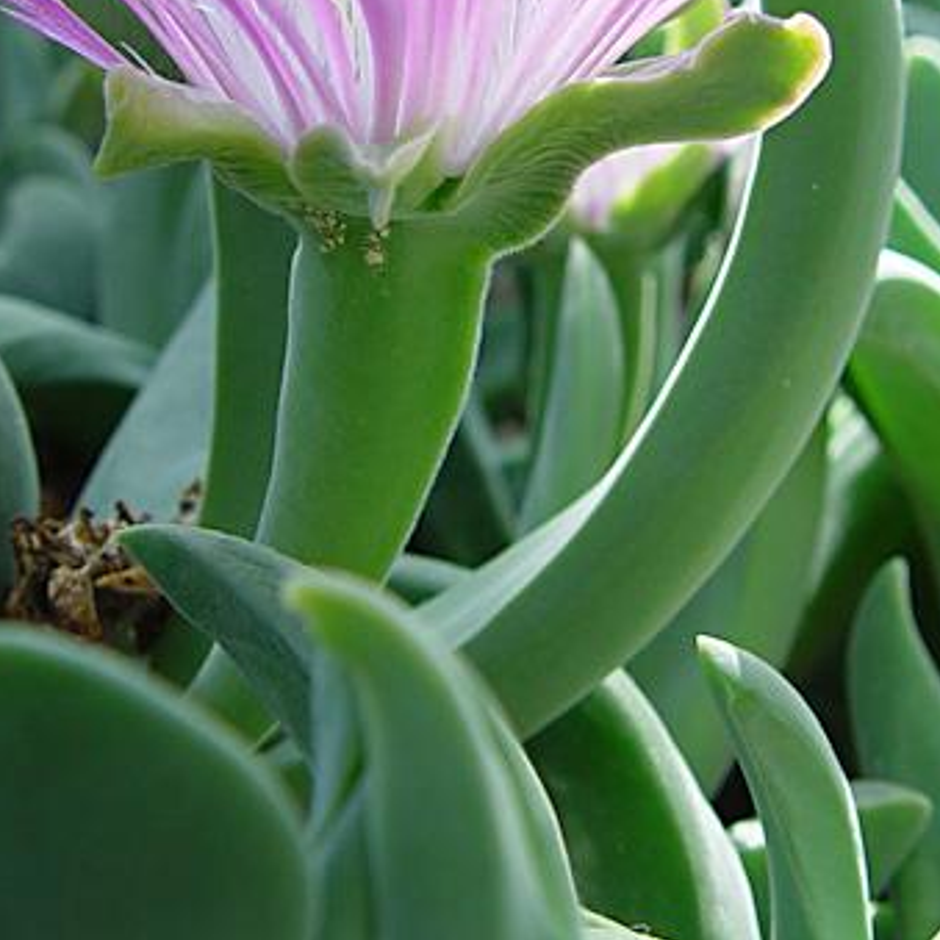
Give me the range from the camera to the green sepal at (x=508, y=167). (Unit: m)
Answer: Approximately 0.169 m.
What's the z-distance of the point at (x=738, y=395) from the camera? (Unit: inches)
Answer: 7.1 in from the camera.
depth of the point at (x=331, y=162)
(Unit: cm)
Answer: The point at (x=331, y=162) sits about 16.5 cm away.
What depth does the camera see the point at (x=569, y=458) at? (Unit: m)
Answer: The camera is 0.224 m from the point at (x=569, y=458).
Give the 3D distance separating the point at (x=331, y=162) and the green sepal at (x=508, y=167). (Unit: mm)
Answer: Estimated: 9 mm.
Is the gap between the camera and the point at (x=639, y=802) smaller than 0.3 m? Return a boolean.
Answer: True
